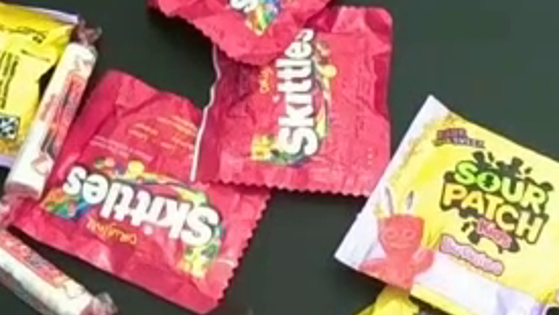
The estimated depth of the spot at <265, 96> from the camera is 25.1 centimetres.
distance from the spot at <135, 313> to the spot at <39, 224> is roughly 4.6 centimetres
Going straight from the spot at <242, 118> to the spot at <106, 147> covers 5.1 centimetres.
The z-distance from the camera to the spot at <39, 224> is 24.0 centimetres.
